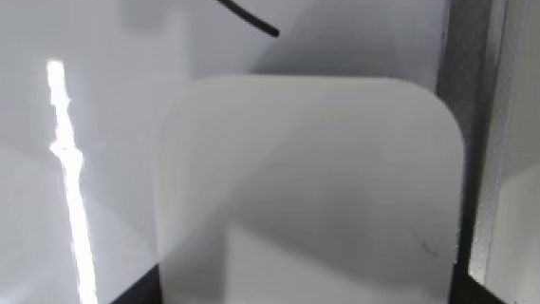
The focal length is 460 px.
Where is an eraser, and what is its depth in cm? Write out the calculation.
Pixel: (308, 197)
Opposite edges: (160, 254), (456, 254)
Apparent size = 456 - 160 = 296 px
True size: about 6.0 cm
Distance = focal length * true size / apparent size = 460 * 6.0 / 296 = 9.3 cm
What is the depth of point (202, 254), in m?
0.095
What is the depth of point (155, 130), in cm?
13.1
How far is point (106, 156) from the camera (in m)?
0.135
